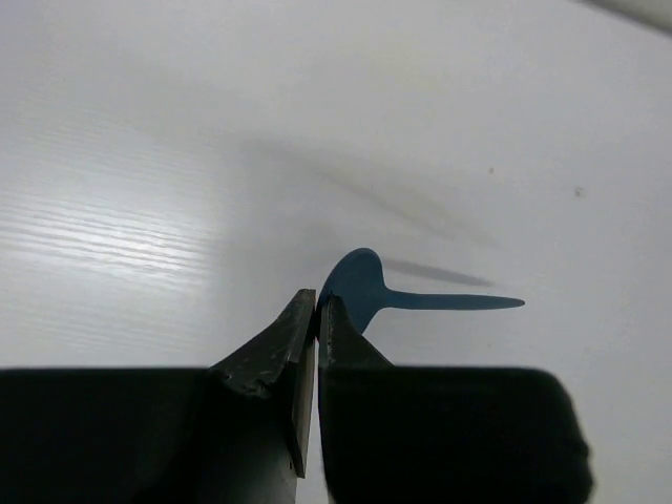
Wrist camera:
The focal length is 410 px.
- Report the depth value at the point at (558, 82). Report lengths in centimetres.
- 32.3 cm.
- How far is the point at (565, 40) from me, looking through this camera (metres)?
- I'd estimate 0.322 m.
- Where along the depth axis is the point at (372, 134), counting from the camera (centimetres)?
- About 29.2 cm from the camera.
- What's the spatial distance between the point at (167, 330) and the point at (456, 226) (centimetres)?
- Close to 21.7 cm.
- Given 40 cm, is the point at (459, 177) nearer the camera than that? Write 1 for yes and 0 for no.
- 1
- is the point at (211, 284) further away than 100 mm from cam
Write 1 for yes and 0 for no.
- 1
